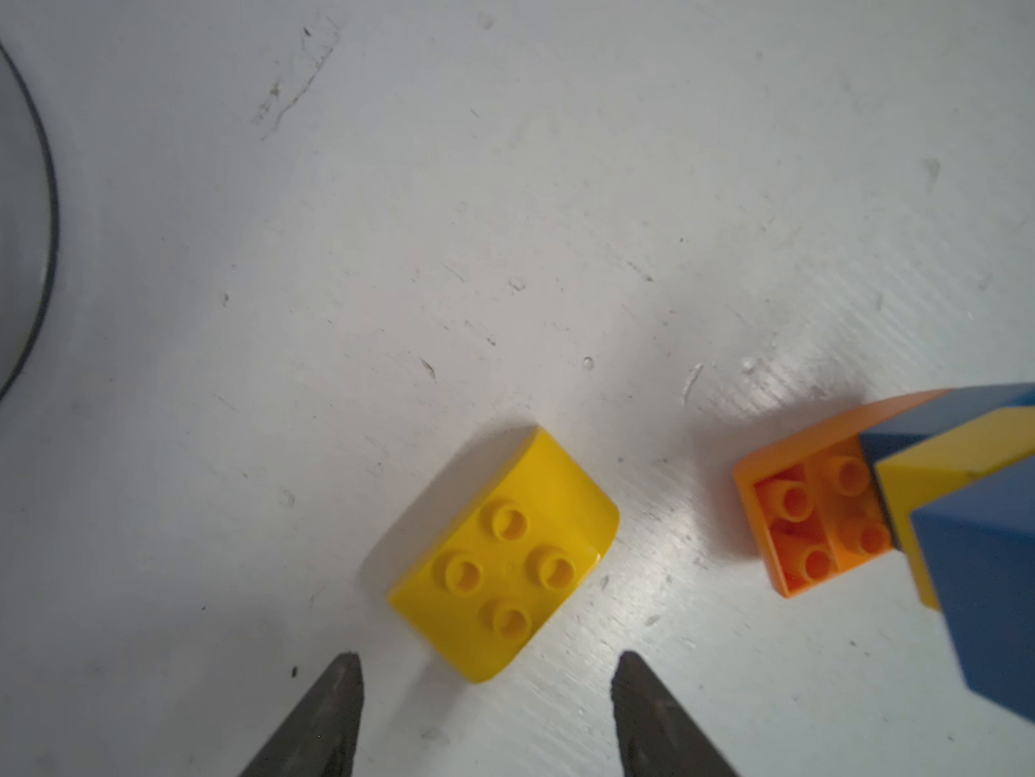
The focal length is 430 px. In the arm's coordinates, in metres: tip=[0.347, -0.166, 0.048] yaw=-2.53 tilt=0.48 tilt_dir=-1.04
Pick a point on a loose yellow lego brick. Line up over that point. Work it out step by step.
Loose yellow lego brick: at (507, 559)
Going straight down, the gripper lands at: (459, 633)
Gap right in the picture ≈ 0.011 m
Gap up in the picture ≈ 0.016 m
Picture right, in the arm's axes = (cos(yaw), sin(yaw)) = (cos(-2.53), sin(-2.53)) = (-0.819, -0.574)
Picture up, in the arm's axes = (-sin(yaw), cos(yaw)) = (0.574, -0.819)
Move = gap right × picture right + gap up × picture up = 0.011 × (-0.819, -0.574) + 0.016 × (0.574, -0.819) = (0.000, -0.019) m
Goal = tip + move = (0.347, -0.166) + (0.000, -0.019) = (0.347, -0.185) m
Distance to move = √(0.000² + (-0.019)²) = 0.019 m
Lined up before the move (within 0.02 m)? 0.019 < 0.02, so yes
